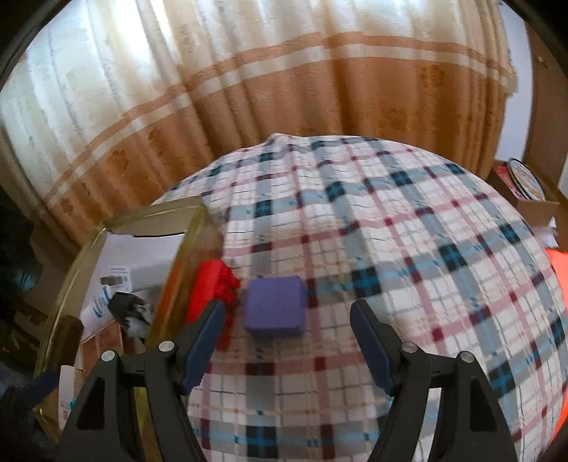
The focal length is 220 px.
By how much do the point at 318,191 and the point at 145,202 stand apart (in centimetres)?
63.8

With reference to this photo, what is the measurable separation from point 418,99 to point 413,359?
25.71 inches

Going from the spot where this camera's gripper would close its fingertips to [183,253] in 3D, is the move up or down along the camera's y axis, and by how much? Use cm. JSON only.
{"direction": "up", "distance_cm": 3.0}

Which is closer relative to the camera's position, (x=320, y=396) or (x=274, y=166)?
(x=320, y=396)

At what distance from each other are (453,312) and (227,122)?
1.748ft

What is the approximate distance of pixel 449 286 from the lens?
12.6 centimetres

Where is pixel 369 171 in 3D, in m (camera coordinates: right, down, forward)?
(0.096, -0.085, 0.230)

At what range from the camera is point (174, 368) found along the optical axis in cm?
6.4

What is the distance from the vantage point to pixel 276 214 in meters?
0.225

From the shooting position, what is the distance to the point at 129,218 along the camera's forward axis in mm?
226

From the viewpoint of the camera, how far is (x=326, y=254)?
178mm

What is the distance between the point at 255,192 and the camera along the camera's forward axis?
253 mm

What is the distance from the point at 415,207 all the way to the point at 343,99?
38.3 centimetres

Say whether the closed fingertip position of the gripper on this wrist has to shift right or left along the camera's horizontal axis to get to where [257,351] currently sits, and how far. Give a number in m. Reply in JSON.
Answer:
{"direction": "left", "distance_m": 0.021}

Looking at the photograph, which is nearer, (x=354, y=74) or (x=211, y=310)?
(x=211, y=310)

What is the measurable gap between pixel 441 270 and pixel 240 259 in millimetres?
172

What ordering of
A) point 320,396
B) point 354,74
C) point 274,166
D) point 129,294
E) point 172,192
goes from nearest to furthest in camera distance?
point 320,396 < point 129,294 < point 274,166 < point 172,192 < point 354,74

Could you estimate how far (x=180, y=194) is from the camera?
0.969 ft

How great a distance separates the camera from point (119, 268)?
0.454ft

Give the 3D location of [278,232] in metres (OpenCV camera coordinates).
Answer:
(-0.008, -0.011, 0.207)

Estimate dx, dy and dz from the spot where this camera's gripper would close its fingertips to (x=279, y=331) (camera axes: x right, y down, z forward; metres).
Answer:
(-0.006, 0.018, 0.002)

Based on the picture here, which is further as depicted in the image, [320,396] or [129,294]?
[129,294]

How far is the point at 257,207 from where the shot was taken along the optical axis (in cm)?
23.7

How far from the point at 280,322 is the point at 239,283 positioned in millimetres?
60

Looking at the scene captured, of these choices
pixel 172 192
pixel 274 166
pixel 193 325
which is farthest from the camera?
pixel 172 192

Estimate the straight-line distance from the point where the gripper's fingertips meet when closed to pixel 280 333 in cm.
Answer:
2.2

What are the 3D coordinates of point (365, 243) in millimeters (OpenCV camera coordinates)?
(65, -1, 173)
